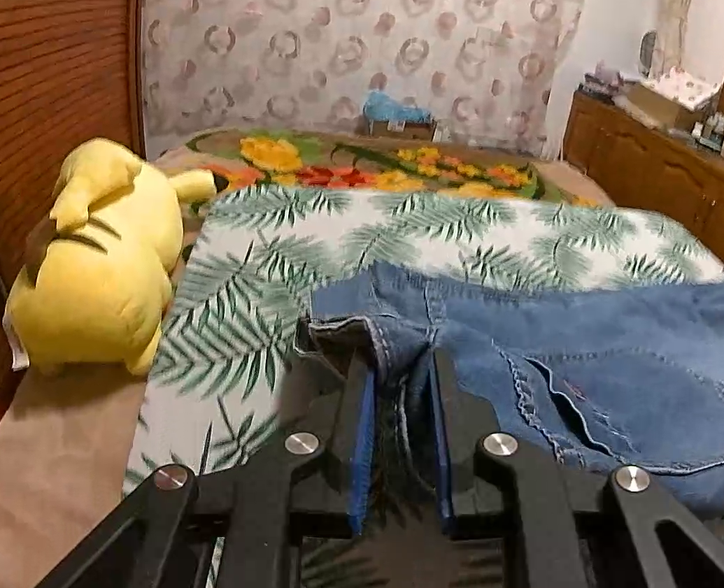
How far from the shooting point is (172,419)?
0.227 m

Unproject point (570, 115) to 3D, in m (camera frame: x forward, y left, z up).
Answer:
(1.948, -1.099, 0.942)

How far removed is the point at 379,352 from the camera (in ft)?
0.388

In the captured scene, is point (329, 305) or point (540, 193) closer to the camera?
point (329, 305)

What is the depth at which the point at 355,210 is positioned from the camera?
1.441 feet

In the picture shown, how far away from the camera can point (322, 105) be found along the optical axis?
186.0 centimetres

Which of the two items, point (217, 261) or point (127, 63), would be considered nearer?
point (217, 261)

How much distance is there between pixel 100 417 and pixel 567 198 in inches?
51.21

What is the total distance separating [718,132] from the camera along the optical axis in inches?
50.68

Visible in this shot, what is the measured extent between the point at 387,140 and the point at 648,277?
111.7 cm

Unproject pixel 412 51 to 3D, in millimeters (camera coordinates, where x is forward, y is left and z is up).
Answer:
(1745, -215, 1112)

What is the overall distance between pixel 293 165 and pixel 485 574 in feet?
3.535

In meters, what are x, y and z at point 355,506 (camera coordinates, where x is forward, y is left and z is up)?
(0.068, 0.002, -0.037)

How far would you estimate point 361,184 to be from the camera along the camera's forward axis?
1.062 m

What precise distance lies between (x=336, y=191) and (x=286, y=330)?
0.728 ft

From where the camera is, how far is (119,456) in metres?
0.404

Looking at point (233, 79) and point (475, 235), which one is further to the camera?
point (233, 79)

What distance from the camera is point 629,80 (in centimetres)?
156.1

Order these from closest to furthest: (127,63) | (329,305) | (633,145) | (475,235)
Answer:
(329,305) → (475,235) → (127,63) → (633,145)

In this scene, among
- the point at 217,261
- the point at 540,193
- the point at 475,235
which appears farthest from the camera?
the point at 540,193

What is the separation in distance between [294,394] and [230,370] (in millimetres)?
45

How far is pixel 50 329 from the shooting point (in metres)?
0.389

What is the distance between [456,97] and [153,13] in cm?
152.3
